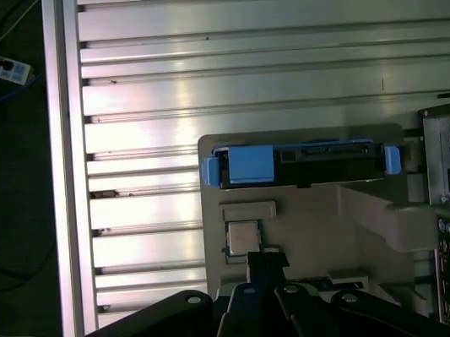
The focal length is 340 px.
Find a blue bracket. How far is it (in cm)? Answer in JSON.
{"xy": [392, 151], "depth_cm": 19.2}
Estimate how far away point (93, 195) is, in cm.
35.4
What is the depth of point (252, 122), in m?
0.357
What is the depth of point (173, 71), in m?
0.358
